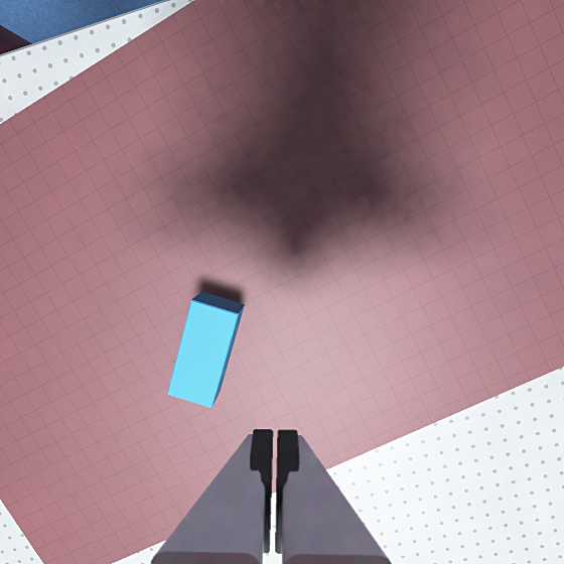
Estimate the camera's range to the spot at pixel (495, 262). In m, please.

0.200 m.

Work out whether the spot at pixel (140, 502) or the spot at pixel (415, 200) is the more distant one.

The spot at pixel (140, 502).

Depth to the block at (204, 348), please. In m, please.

0.196 m.

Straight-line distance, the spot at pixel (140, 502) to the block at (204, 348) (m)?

0.108 m.

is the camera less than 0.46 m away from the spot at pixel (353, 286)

Yes.

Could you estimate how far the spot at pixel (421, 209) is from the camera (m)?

0.198 m.

